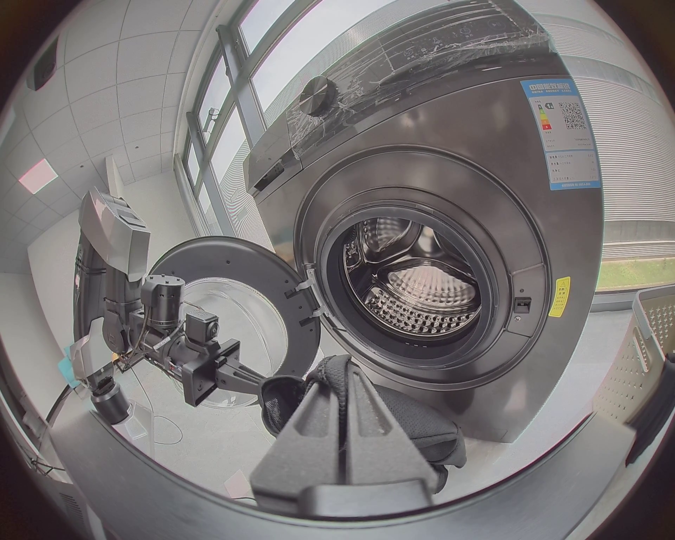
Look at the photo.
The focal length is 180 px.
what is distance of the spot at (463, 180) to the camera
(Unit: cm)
The spot at (463, 180) sits about 16 cm away.
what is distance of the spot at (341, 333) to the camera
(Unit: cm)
The spot at (341, 333) sits about 46 cm away.
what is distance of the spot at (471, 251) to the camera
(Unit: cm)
The spot at (471, 251) sits about 19 cm away.
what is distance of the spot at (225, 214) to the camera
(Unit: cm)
The spot at (225, 214) sits about 225 cm away.
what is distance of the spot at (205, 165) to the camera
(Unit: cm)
The spot at (205, 165) sits about 202 cm away.
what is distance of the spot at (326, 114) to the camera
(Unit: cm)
The spot at (326, 114) sits about 20 cm away.
